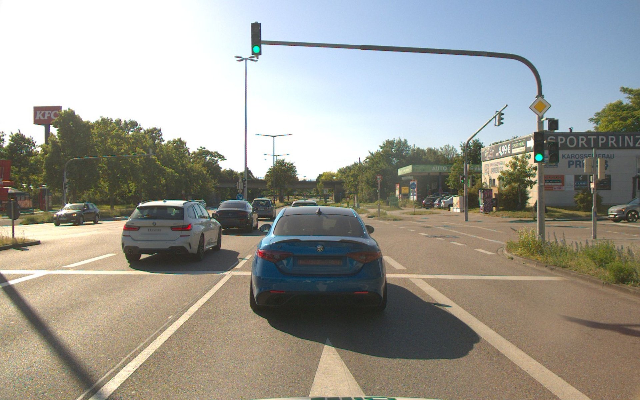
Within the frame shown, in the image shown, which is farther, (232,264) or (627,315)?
(232,264)

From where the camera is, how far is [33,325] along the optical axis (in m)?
6.53

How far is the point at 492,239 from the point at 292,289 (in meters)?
16.5

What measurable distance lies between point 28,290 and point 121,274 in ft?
6.85

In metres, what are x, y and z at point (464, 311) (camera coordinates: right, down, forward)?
(1.97, 1.54, 7.62)

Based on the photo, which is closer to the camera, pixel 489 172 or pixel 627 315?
pixel 627 315

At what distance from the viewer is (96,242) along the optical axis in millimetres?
19402

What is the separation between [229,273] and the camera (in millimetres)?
11041

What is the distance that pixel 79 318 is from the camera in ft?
22.7

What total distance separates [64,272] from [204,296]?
14.7 ft

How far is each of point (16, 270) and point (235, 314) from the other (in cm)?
680

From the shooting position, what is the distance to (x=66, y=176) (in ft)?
191

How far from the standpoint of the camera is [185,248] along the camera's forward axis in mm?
12103

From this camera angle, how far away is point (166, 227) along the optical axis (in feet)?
39.5

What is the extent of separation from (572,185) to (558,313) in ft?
138

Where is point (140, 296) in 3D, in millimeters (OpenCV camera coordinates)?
(-2921, 1493, 8498)

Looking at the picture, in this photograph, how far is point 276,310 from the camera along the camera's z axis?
6299mm

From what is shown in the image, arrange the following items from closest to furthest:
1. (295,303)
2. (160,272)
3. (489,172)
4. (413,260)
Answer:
(295,303) < (160,272) < (413,260) < (489,172)

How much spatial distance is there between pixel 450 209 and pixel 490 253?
39029 mm

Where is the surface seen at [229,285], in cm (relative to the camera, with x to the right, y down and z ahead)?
(-170, 150, 951)

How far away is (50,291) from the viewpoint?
29.0ft

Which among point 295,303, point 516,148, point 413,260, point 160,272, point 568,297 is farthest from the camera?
point 516,148
